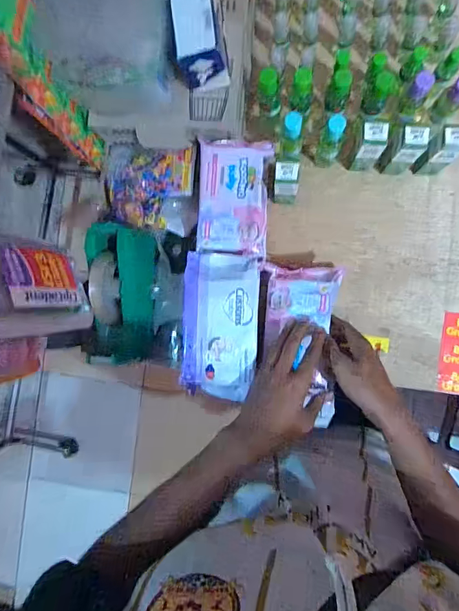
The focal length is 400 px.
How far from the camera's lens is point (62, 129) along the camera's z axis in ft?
1.66

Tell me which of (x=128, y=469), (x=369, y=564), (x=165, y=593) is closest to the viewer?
(x=165, y=593)

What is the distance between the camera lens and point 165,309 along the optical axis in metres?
0.62

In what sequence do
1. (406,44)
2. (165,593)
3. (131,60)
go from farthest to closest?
1. (406,44)
2. (131,60)
3. (165,593)

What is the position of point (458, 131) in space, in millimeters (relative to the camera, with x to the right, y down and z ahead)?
(277, -211, 483)

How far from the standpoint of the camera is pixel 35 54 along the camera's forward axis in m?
0.44

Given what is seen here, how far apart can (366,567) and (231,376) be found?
9.44 inches

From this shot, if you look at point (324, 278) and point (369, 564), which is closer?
point (369, 564)

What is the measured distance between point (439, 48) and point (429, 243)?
0.864 ft

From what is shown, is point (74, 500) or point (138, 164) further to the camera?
point (74, 500)

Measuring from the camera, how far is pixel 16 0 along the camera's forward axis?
399mm

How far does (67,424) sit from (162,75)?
127.6 centimetres

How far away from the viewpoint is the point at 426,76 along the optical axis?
0.47 m

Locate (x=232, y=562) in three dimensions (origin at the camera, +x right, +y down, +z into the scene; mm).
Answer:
(2, 204, 318)

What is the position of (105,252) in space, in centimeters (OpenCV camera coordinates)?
(-16.7, -7.2, 53.8)

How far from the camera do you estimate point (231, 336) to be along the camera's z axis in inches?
20.17

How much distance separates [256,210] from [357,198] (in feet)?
0.53

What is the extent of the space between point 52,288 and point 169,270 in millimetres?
378

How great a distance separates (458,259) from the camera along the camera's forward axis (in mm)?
574

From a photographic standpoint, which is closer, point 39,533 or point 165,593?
point 165,593

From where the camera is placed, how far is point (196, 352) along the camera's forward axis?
513 mm

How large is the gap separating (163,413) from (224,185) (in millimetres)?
1077

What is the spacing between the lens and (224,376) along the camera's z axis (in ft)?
1.67
